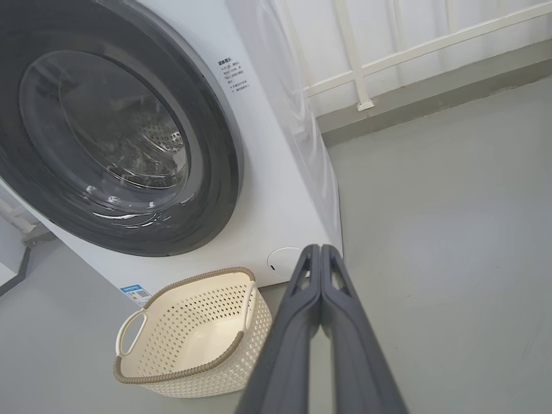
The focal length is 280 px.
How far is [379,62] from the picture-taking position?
1.006m

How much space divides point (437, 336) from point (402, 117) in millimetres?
849

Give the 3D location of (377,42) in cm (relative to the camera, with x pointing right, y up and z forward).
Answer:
(36.8, 60.2, 98.2)

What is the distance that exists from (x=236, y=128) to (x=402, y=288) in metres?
0.407

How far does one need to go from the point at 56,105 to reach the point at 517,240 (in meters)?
0.854

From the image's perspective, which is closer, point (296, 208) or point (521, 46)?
point (296, 208)

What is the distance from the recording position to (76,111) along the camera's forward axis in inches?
20.85

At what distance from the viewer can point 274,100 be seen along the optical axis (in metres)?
0.443

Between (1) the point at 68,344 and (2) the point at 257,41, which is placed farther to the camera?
(1) the point at 68,344

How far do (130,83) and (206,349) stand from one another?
1.769ft

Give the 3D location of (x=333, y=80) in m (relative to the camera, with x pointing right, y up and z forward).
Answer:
(0.218, 0.483, 1.057)

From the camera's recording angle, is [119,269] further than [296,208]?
Yes

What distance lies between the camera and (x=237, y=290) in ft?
2.034

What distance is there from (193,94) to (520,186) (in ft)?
2.192

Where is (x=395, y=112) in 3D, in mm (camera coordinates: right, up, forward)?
(447, 355, 1011)

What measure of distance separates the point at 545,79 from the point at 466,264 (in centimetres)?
84.2

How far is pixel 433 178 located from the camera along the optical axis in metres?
0.705

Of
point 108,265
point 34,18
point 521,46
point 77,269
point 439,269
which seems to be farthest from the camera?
point 77,269

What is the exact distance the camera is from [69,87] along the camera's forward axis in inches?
19.33

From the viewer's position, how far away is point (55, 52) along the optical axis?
422 millimetres

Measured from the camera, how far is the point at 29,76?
1.504 ft

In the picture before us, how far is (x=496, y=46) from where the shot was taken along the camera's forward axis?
3.072 ft

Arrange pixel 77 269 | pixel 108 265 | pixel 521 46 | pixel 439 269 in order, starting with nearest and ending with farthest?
pixel 439 269 → pixel 108 265 → pixel 521 46 → pixel 77 269
